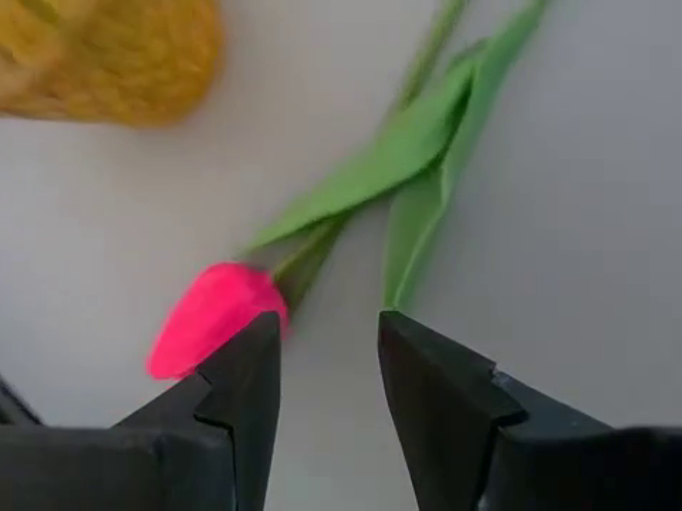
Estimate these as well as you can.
How much distance separates the camera from the pink-red tulip at (215, 315)? A rough figure will do.
That's 0.14 metres.
In this picture, the pink-red tulip at (215, 315) is left of the gripper or right?
Left.
